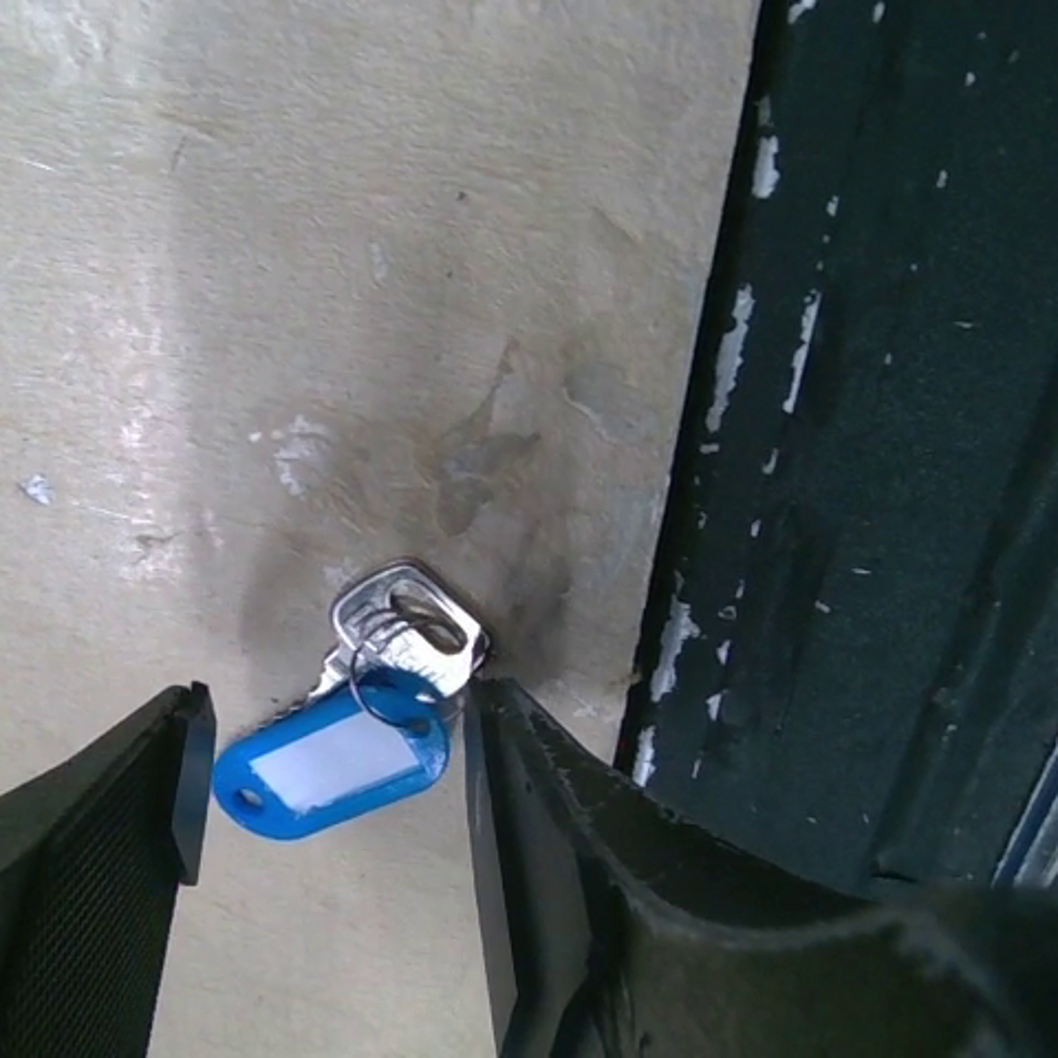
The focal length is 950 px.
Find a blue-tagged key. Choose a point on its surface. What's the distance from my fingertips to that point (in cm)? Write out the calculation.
Where the fingertips would meet: at (343, 691), depth ≈ 14.8 cm
Blue-tagged key: at (349, 750), depth ≈ 15.9 cm
Forward = object depth - fingertip depth = 15.9 - 14.8 = 1.1 cm
Right of the fingertips ≈ 0.0 cm
Down from the fingertips ≈ 1.2 cm
Total distance = √(forward² + right² + down²) = √(1.1² + 0.0² + 1.2²) = 1.6 cm
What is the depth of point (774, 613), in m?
0.139
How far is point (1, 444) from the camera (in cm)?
14.9
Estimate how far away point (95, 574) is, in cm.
15.8
